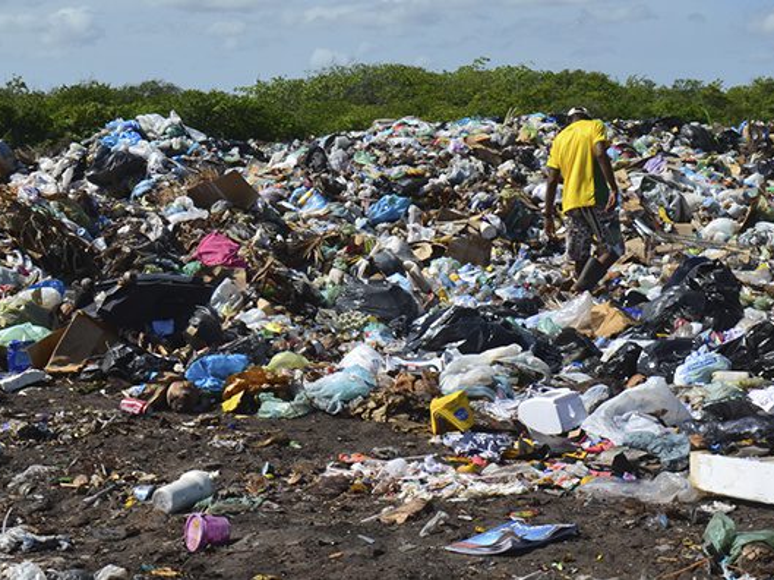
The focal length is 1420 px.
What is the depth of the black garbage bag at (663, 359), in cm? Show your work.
Edge pixels: (643, 348), (696, 348)
True span ≈ 26.8 cm
Apparent span = 696 - 643 = 53 px
Depth = focal length * true span / apparent span = 1420 * 26.8 / 53 = 718.0 cm
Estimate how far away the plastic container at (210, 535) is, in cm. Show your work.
Edge pixels: (183, 532), (231, 532)
True span ≈ 15.5 cm
Apparent span = 231 - 183 = 48 px
Depth = focal length * true span / apparent span = 1420 * 15.5 / 48 = 458.5 cm
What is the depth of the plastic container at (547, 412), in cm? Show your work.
Edge pixels: (517, 419), (583, 400)
True span ≈ 29.0 cm
Apparent span = sqrt((583 - 517)^2 + (419 - 400)^2) = 69 px
Depth = focal length * true span / apparent span = 1420 * 29.0 / 69 = 596.8 cm
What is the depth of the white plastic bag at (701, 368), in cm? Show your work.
Edge pixels: (674, 384), (721, 354)
True span ≈ 27.1 cm
Apparent span = sqrt((721 - 674)^2 + (384 - 354)^2) = 56 px
Depth = focal length * true span / apparent span = 1420 * 27.1 / 56 = 687.2 cm
